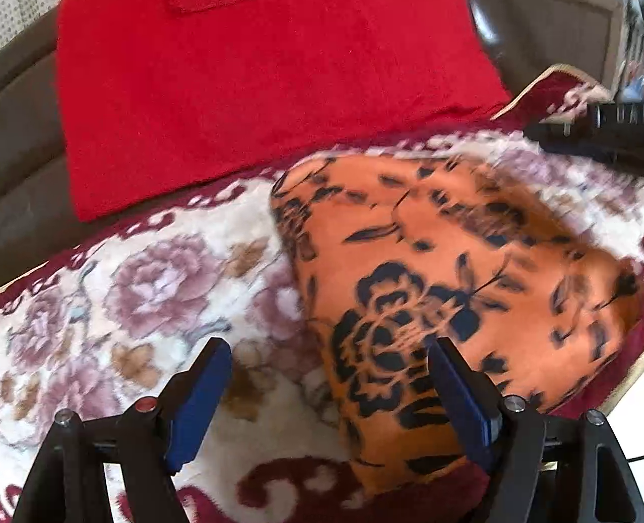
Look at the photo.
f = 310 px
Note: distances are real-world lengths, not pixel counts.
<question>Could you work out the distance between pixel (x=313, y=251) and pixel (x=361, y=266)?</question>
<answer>1.5 in</answer>
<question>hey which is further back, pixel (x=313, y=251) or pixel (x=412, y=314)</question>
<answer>pixel (x=313, y=251)</answer>
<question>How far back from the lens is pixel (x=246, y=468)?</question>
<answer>6.5 in</answer>
